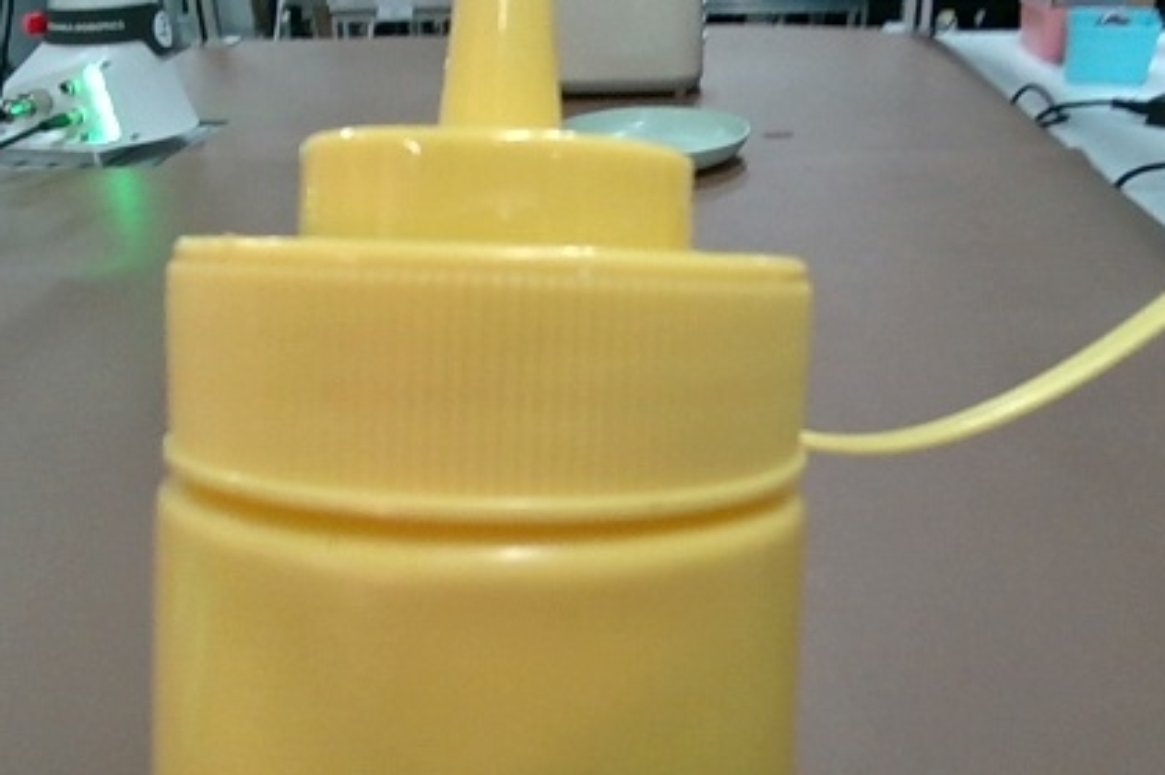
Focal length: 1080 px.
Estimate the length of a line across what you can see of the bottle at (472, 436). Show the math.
Physical size ≈ 5.4 cm
Endpoints: (169, 428), (797, 445)
Size in the image = √((797 − 169)² + (445 − 428)²) = 628 px
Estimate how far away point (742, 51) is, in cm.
157.0
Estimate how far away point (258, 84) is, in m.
1.473
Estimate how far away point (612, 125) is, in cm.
112.0
